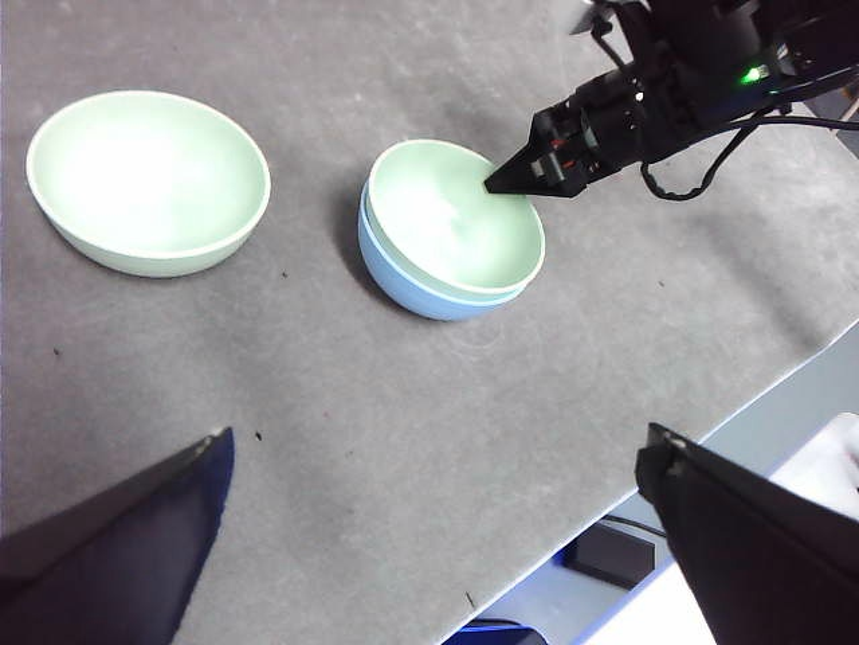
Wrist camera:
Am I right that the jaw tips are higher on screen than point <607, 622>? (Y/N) Y
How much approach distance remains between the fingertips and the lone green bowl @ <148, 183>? 31.6cm
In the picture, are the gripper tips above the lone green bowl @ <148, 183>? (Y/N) N
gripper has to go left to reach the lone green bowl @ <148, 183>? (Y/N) Y
